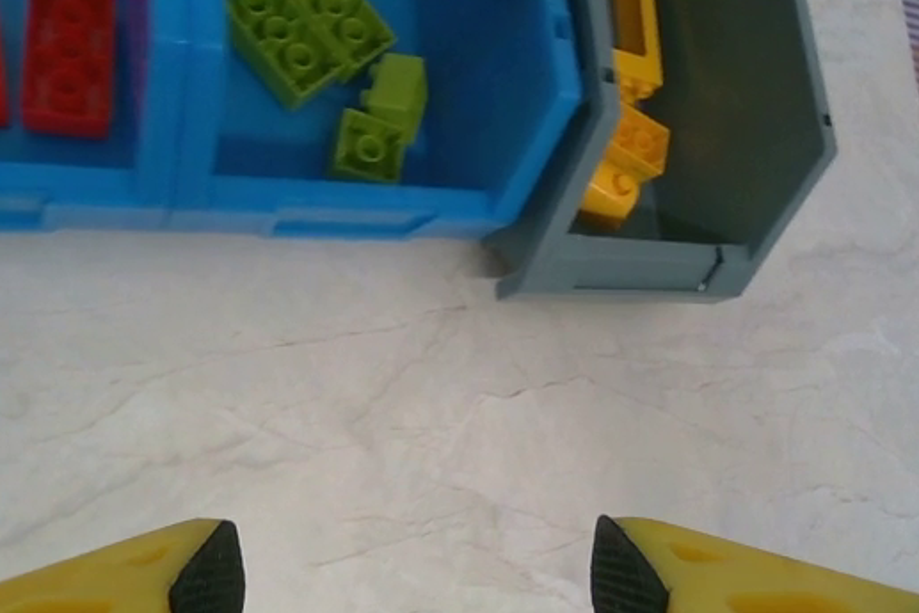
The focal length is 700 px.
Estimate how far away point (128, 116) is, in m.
0.297
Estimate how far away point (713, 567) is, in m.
0.073
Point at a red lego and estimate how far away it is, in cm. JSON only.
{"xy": [71, 23], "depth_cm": 28.5}
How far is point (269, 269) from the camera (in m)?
0.326
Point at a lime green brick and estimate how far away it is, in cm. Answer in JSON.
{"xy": [372, 146], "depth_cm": 33.8}
